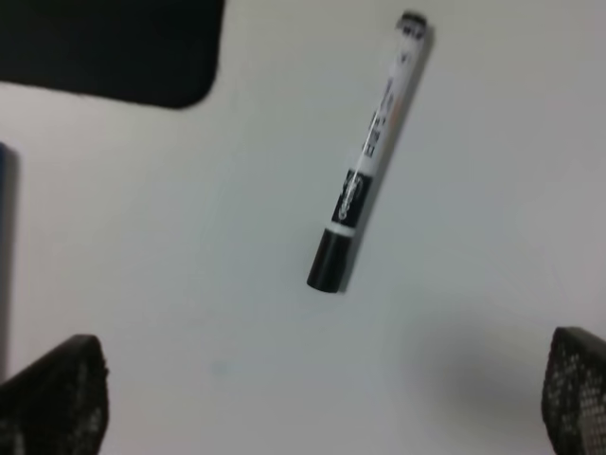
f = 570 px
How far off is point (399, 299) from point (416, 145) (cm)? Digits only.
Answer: 8.0
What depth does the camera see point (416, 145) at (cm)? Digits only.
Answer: 28.9
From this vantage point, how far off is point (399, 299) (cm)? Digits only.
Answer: 29.8
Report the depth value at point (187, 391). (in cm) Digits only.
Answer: 30.9
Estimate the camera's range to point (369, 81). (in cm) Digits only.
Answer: 28.5
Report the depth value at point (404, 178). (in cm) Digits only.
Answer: 29.1
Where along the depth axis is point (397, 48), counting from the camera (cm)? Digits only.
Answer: 27.4
